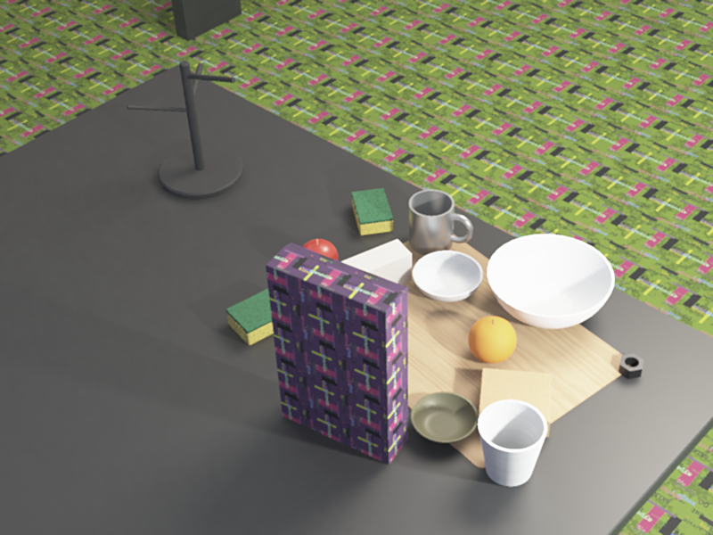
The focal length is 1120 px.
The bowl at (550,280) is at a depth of one hundred seventy-four centimetres.
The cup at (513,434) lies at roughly one hundred forty-eight centimetres from the camera.
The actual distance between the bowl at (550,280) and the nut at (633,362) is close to twenty centimetres.
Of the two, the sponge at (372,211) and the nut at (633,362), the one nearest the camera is the nut.
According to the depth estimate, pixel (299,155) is two hundred four centimetres from the camera.
